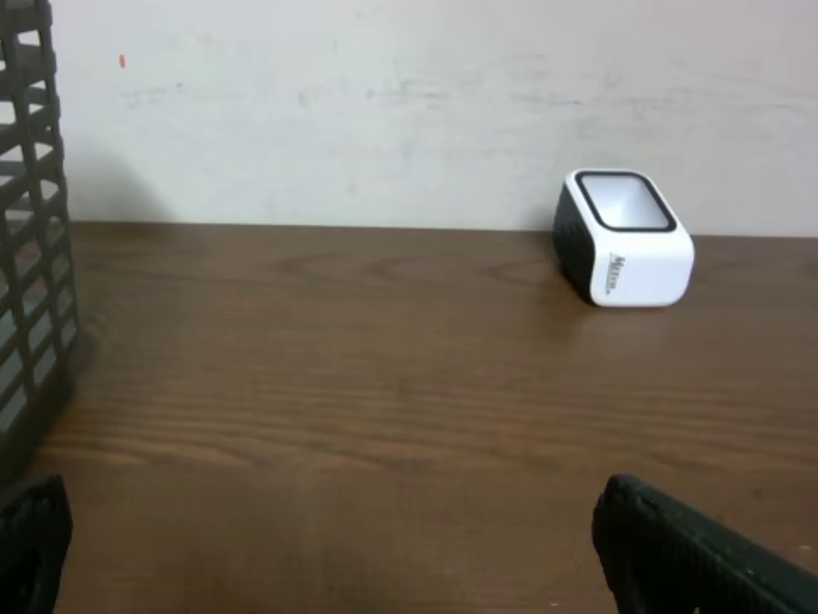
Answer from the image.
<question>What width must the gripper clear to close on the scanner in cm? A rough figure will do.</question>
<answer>12</answer>
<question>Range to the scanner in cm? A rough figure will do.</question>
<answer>44</answer>
